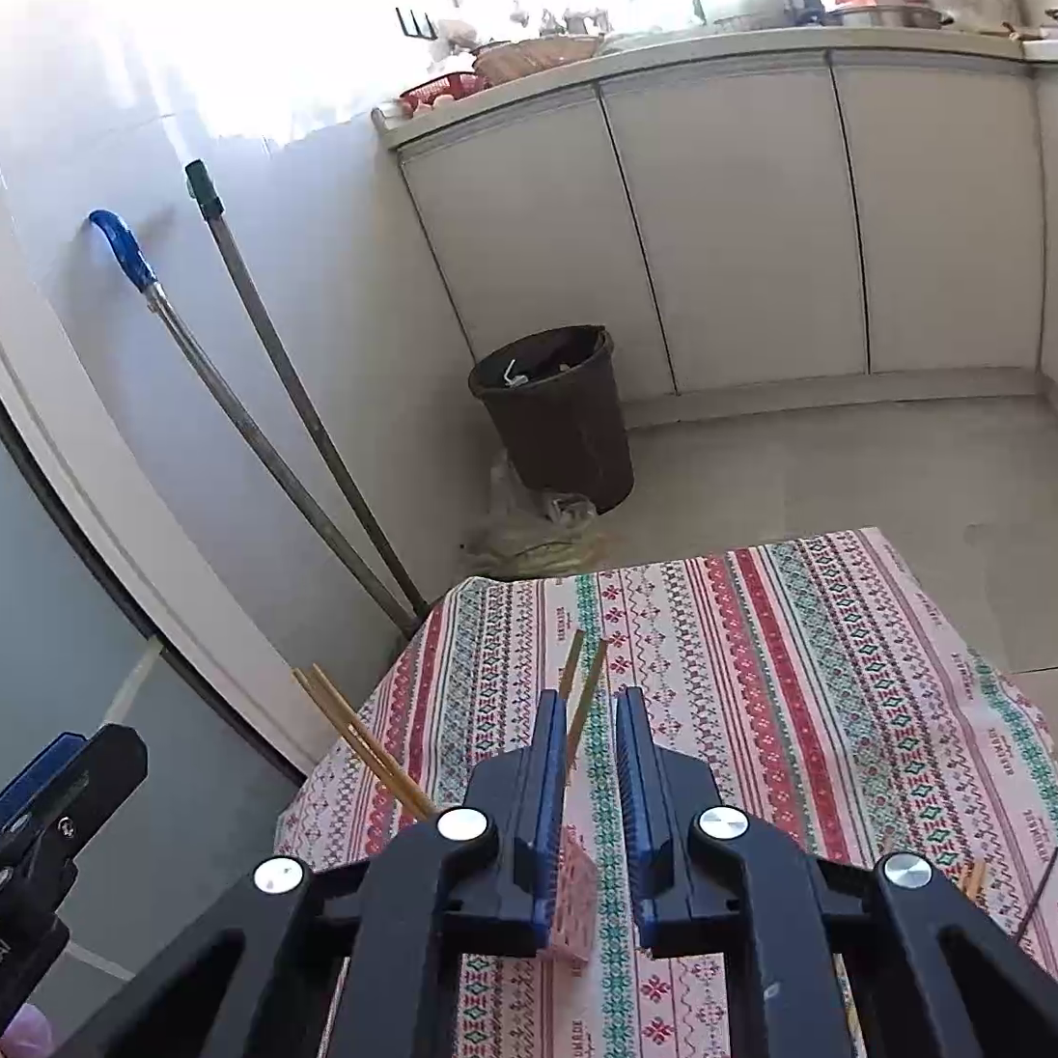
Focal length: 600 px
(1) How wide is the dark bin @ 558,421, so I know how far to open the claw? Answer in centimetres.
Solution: 21.5
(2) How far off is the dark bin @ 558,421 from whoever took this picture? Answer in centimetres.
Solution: 95.4
